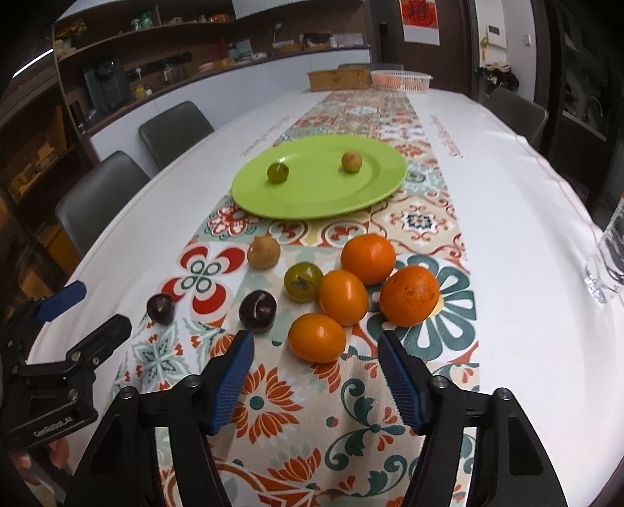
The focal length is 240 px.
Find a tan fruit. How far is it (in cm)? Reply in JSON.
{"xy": [263, 254], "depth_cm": 19.1}
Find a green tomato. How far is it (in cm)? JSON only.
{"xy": [302, 279], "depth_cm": 16.5}
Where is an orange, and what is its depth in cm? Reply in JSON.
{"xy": [343, 298], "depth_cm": 14.6}
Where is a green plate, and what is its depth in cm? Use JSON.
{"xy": [319, 189], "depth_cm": 26.9}
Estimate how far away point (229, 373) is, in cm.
8.4
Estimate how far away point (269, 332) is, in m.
0.167
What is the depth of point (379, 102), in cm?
57.8
